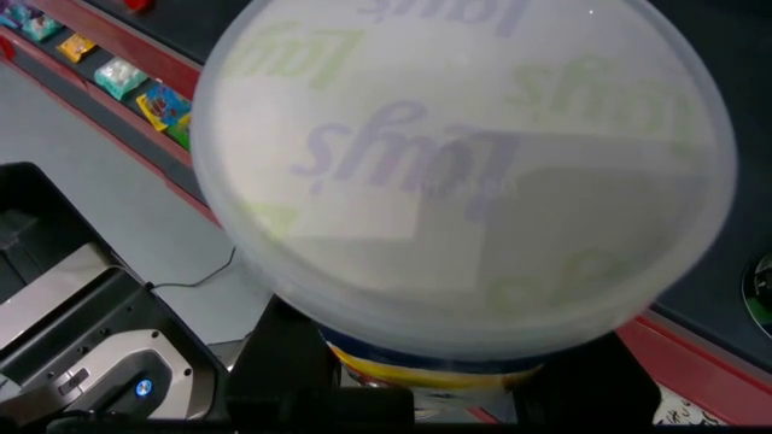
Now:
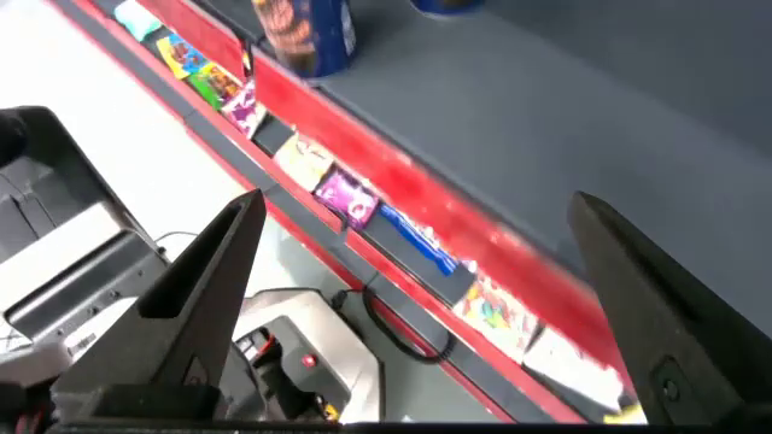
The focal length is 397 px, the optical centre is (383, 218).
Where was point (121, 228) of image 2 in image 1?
[107, 266]
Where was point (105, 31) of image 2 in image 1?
[84, 96]
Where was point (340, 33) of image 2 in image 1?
moved
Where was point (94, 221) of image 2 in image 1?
[80, 261]
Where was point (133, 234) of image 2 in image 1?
[120, 271]
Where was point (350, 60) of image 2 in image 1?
hidden
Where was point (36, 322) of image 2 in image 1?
[24, 367]
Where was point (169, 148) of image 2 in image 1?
[151, 203]
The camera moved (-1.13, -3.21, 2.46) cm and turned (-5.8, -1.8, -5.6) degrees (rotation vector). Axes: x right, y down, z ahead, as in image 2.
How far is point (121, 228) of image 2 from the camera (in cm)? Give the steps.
Match in image 1: (107, 266)
Lens distortion: small
Without the rotation = (107, 266) rotated by (5.8, 1.8, 5.6) degrees = (125, 199)
Disparity in y = 199 − 228 = -29 px
Pixels from centre = 199 − 218 = -19 px
Depth = (focal length × move down − pixels from centre × move ahead) / disparity = (397 × (-3.21) − (-19) × 2.46) / (-29) = (-1274.37 − (-46.74)) / (-29) = -1227.63 / (-29) = 42.3 cm
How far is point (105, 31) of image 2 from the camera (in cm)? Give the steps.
Match in image 1: (84, 96)
Lens distortion: small
Without the rotation = (84, 96) rotated by (5.8, 1.8, 5.6) degrees = (107, 25)
Disparity in y = 25 − 31 = -6 px, too small to triangulate
Depth by eye ≈ 149.2 cm
